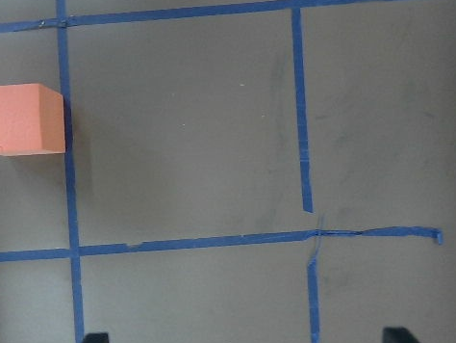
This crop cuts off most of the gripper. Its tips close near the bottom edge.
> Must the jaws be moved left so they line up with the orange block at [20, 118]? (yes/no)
Yes
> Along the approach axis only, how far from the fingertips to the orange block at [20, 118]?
Roughly 0.256 metres
